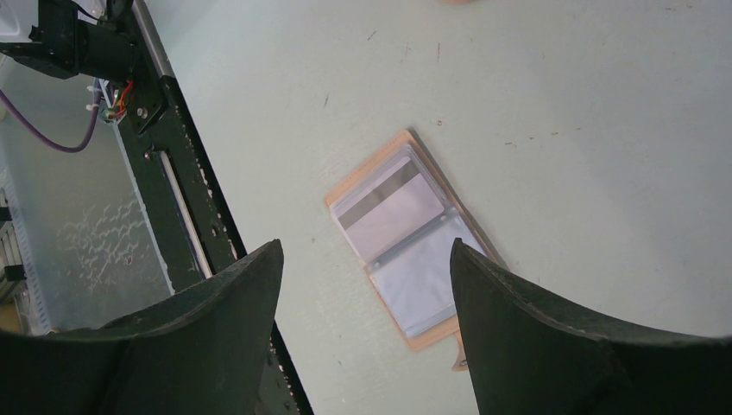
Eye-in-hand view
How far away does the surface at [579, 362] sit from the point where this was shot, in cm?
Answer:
About 5.9 cm.
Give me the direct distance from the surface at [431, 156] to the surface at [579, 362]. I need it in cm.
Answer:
About 25.6 cm.
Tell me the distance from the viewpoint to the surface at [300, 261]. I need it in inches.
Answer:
About 14.6 in.
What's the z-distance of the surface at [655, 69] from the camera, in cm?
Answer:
About 23.4 cm.
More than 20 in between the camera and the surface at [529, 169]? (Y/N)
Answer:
N.
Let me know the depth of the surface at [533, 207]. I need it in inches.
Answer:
About 10.6 in.
